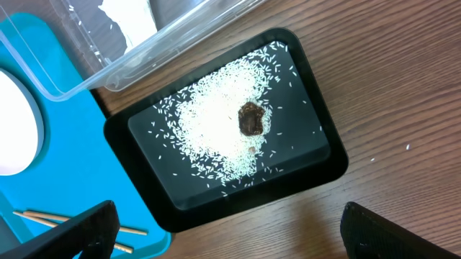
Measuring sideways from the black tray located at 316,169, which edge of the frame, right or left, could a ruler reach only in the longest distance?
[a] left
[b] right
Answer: [a] left
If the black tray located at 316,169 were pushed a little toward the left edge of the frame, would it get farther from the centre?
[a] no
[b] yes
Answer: [a] no
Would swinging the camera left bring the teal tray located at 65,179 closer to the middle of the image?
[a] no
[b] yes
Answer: [b] yes
